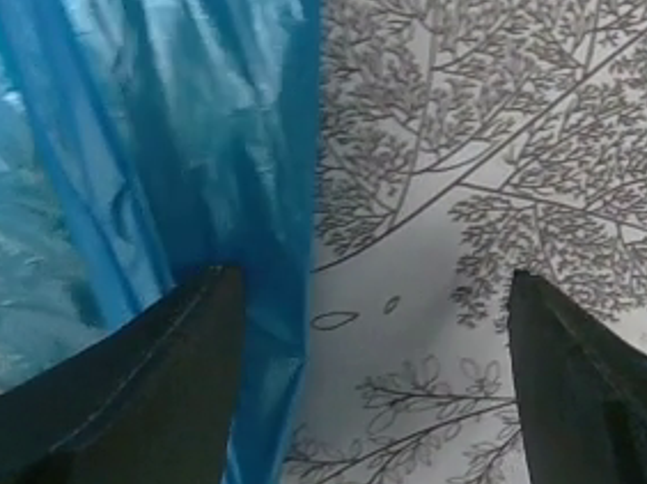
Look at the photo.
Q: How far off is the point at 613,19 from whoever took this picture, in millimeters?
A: 154 mm
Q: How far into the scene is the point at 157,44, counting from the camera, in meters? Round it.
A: 0.15 m
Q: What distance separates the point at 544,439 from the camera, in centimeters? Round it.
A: 11 cm
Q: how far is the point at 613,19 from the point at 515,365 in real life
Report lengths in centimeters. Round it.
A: 6 cm
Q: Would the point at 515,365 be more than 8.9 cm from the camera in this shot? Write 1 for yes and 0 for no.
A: 1
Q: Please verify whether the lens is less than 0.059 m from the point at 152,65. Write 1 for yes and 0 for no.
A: 0
